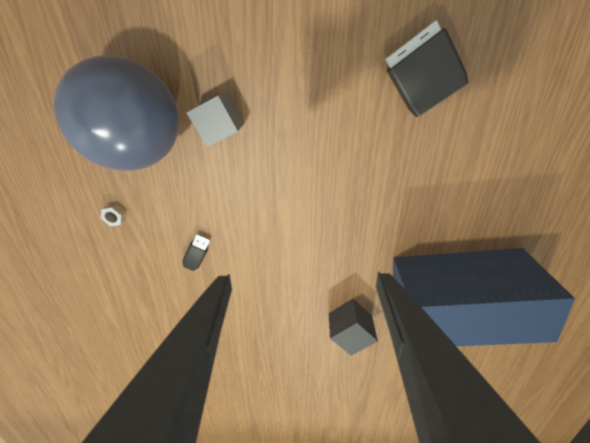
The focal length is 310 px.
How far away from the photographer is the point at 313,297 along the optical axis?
302 millimetres

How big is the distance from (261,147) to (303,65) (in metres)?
0.063

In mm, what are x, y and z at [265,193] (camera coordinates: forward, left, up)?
(250, 24, 23)

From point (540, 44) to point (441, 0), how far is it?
0.227 ft

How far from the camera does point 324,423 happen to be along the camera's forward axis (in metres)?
0.409

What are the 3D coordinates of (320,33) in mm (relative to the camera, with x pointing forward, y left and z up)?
(194, -16, 117)

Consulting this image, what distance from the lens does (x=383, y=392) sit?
14.60 inches

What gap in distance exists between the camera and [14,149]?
0.793ft

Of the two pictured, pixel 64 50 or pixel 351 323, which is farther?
pixel 351 323

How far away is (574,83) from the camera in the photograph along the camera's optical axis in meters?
0.201

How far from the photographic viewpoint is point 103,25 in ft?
0.649

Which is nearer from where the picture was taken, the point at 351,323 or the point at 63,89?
the point at 63,89

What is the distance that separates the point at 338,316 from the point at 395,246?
8.6 centimetres

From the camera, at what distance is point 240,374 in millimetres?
367

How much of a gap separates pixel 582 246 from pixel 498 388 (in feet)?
0.640

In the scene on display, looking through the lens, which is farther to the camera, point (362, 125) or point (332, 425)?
point (332, 425)

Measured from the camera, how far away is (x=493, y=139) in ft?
0.725
